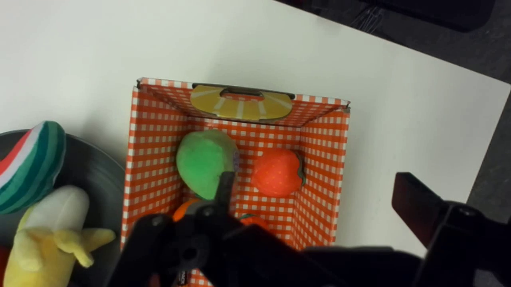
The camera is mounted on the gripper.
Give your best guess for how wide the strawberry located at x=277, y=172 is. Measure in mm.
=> roughly 47 millimeters
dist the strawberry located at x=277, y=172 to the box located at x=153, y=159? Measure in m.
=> roughly 0.118 meters
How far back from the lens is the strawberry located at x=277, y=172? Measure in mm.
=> roughly 286 millimeters
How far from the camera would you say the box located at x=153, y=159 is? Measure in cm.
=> roughly 27.4 centimeters
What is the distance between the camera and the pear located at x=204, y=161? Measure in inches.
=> roughly 11.0 inches
